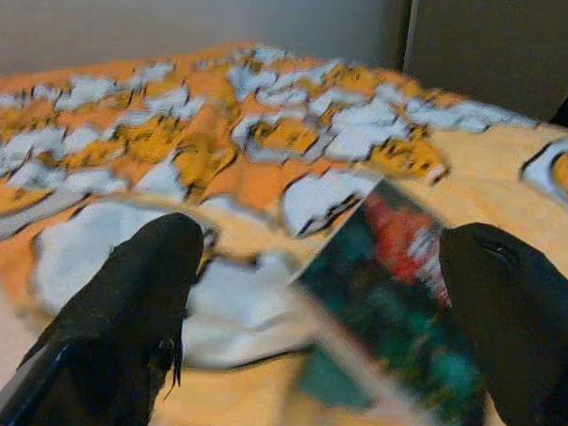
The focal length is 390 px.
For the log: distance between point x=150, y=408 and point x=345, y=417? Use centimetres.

about 17.8 centimetres

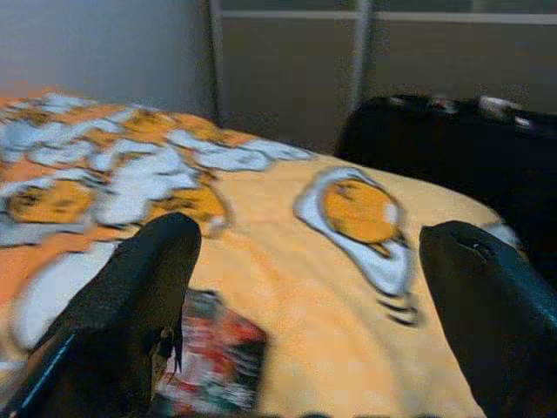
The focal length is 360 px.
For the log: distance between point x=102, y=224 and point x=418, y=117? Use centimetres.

about 75.7 centimetres

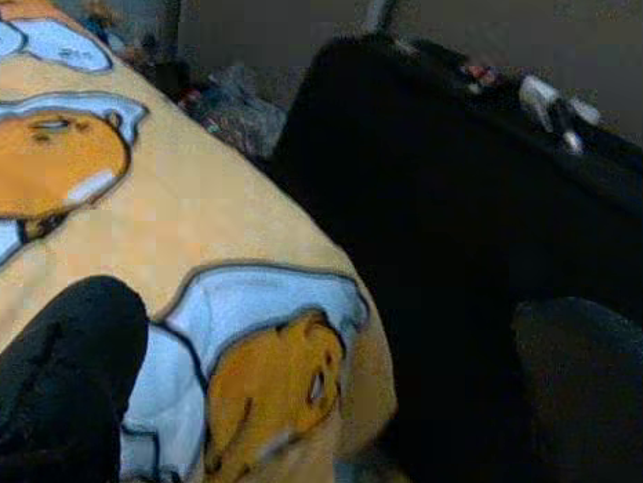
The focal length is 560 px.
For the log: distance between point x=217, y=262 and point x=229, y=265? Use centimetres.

about 0.9 centimetres

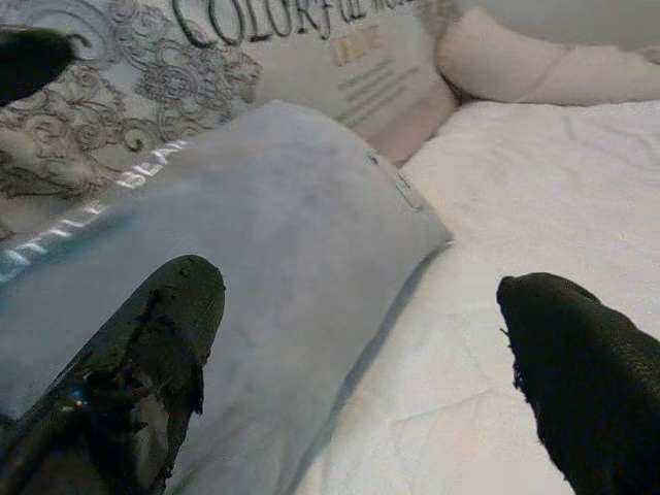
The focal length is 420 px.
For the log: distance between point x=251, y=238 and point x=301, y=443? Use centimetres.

about 13.5 centimetres

